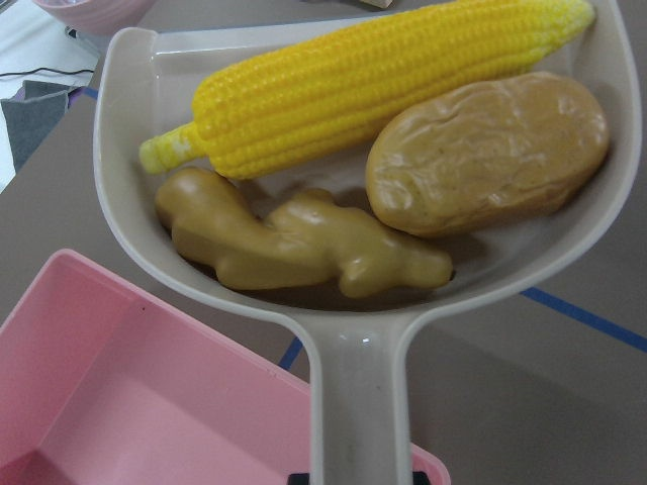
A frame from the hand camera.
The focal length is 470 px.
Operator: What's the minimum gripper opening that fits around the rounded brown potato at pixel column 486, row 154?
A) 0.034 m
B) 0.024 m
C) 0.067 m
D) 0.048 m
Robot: D
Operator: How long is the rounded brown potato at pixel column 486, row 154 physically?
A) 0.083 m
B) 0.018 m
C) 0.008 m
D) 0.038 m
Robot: A
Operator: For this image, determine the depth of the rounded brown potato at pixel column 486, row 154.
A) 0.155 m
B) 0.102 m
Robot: A
